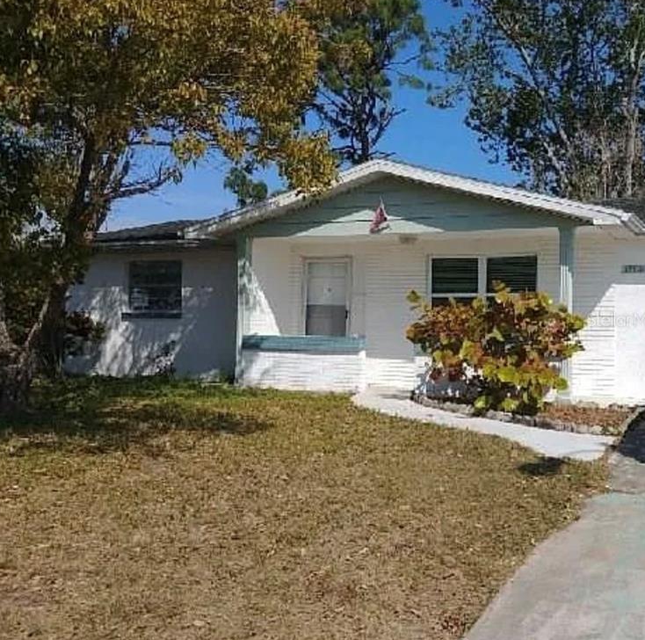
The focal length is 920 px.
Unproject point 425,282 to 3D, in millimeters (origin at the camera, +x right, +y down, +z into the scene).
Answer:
(1644, -594, 14657)

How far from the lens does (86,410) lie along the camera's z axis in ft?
36.6

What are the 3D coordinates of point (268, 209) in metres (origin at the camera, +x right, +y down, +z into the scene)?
(-0.83, -1.68, 14.06)

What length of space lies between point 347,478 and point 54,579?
9.38ft

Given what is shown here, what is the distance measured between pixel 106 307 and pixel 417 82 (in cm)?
1121

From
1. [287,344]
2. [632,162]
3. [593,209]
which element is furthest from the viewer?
[632,162]

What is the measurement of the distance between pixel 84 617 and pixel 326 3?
348 cm

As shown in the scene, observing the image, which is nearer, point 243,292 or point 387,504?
point 387,504

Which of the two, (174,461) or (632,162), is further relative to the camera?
(632,162)

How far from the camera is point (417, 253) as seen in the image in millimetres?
14672

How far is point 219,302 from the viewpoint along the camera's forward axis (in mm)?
16351

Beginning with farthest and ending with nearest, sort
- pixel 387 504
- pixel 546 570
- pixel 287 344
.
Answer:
pixel 287 344
pixel 387 504
pixel 546 570

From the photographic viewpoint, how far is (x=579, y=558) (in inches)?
236

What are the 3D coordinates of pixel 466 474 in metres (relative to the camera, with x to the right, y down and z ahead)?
(1.24, 1.33, 7.96)

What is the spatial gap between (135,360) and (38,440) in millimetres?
8233

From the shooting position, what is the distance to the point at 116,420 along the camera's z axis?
10.3m

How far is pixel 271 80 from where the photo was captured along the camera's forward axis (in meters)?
7.66

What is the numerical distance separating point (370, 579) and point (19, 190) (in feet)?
20.1

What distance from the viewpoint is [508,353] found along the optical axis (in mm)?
11670

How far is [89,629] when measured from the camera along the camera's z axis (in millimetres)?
4753

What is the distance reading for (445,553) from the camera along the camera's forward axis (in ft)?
19.6

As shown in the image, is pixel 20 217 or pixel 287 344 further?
pixel 287 344

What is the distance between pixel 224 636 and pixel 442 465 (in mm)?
3878
